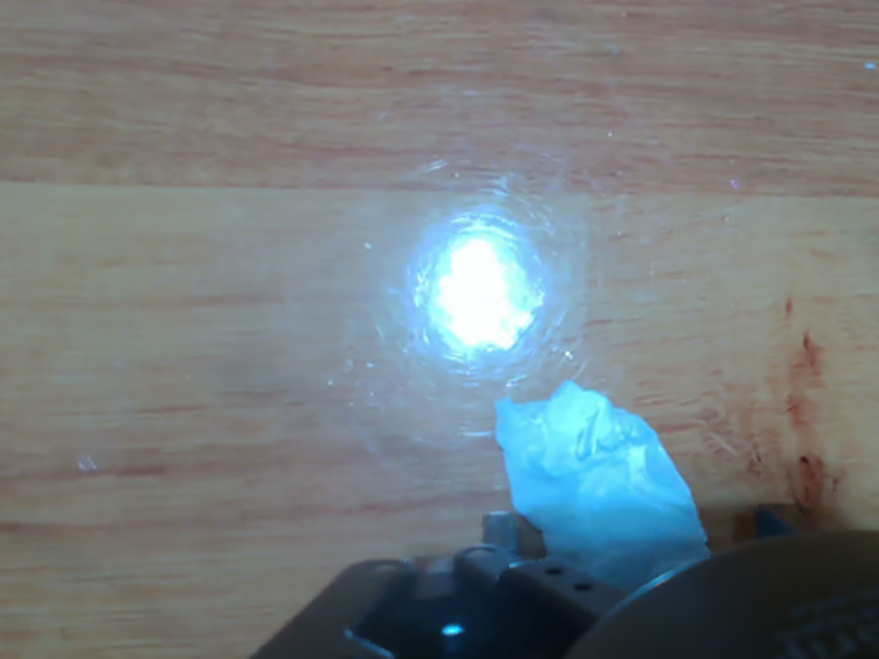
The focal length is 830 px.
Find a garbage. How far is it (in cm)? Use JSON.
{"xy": [599, 480], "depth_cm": 22.0}
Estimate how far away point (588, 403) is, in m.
0.233
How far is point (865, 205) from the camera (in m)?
0.241
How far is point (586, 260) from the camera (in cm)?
24.0
